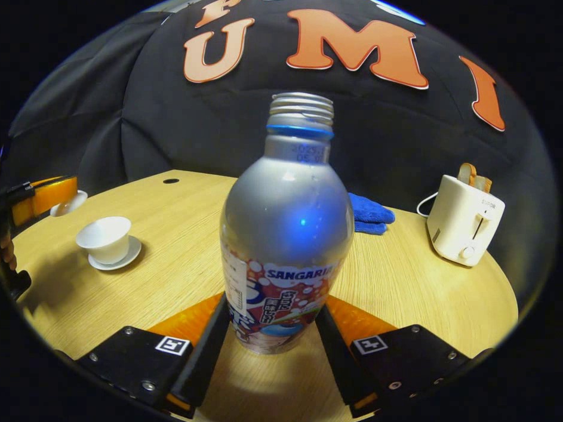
depth to the spot at [305, 172]	7.0 cm
camera range to the spot at [199, 353]	5.9 cm
real distance the spot at [172, 336] to the spot at [305, 172]	11.4 cm
depth of the spot at [412, 111]	29.3 cm
the spot at [343, 77] farther than the spot at [316, 147] by	23.7 cm
the spot at [172, 336] distance from lens	6.7 cm
the spot at [259, 249] distance to camera	6.8 cm
the spot at [259, 249] ↔ the spot at [199, 353] distance	6.7 cm
